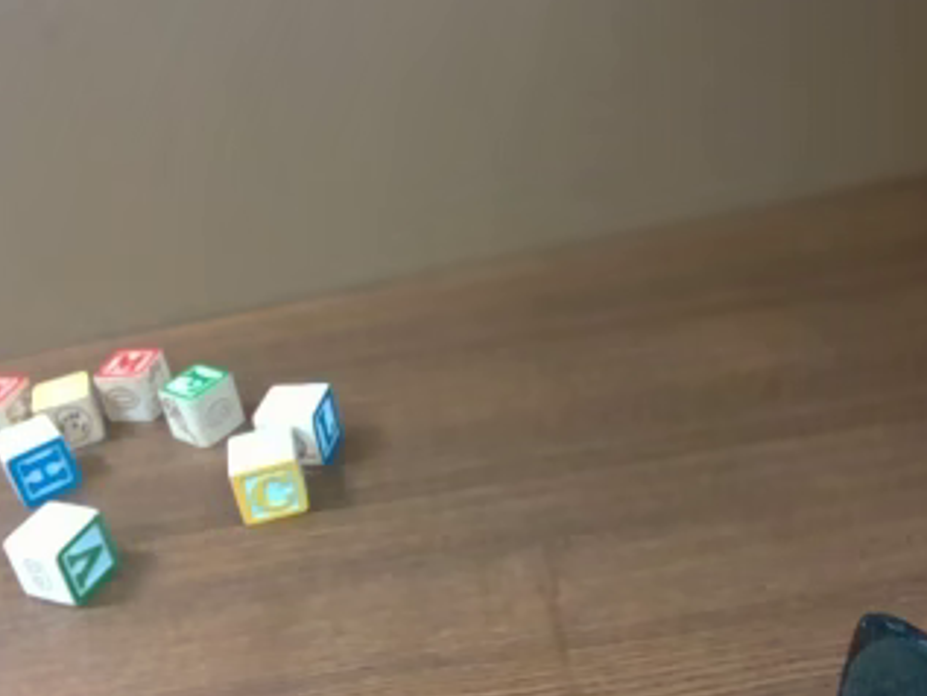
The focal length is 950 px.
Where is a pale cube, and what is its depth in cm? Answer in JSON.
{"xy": [200, 396], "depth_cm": 48.6}
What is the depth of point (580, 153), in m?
0.613
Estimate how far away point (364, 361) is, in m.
0.542
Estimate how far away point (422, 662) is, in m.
0.334
